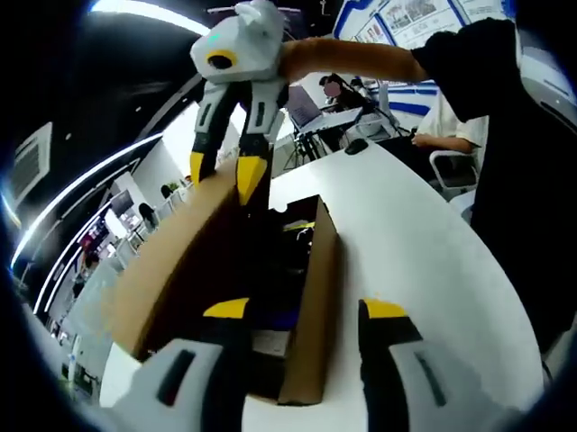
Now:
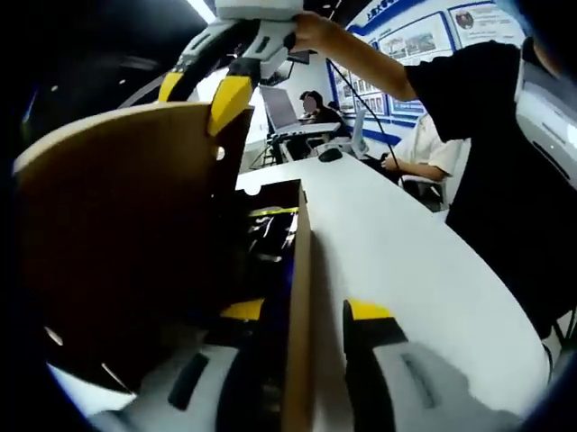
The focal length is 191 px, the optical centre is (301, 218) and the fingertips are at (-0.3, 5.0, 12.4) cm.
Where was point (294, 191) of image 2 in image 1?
[314, 208]
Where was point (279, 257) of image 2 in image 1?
[300, 270]
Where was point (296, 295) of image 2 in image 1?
[308, 300]
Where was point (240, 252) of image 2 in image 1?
[275, 266]
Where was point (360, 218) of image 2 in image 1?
[380, 216]
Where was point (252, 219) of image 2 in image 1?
[285, 232]
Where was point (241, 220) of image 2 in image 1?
[275, 234]
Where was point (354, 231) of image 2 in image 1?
[374, 230]
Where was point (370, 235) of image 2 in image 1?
[388, 233]
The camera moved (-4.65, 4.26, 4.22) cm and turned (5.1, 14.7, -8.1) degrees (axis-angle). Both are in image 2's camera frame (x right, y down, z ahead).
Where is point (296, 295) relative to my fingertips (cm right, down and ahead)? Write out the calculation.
Match in image 1: (308, 300)
Lens distortion: small
Corrected for the turn = (308, 300) rotated by (-5.1, -14.7, 8.1) degrees = (244, 321)
Disparity in x = 244 − 296 = -52 px
Pixels from centre = 244 − 301 = -57 px
Depth = (focal length × move right − pixels from centre × move ahead) ÷ disparity = (191 × (-4.65) − (-57) × 4.22) ÷ (-52) = (-888.15 − (-240.54)) ÷ (-52) = -647.61 ÷ (-52) = 12.5 cm
Right of the camera ≈ -0.4 cm
Down from the camera ≈ 5.4 cm
From the fingertips = (right, down, depth) − fingertips = (-0.4, 5.4, 12.5) − (-0.3, 5.0, 12.4) = (-0.1, 0.4, 0.1) cm
Is that point where the fingertips would close? yes
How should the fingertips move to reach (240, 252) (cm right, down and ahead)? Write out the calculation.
Match in image 1: (275, 266)
Lens distortion: too large to triangulate
Depth ≈ 20.3 cm
Right of the camera ≈ -6.9 cm
Down from the camera ≈ 3.9 cm
From the fingertips = (right, down, depth) − fingertips = (-6.9, 3.9, 20.3) − (-0.3, 5.0, 12.4) = (-6.6, -1.1, 7.9) cm
Is that point where the fingertips would close? no
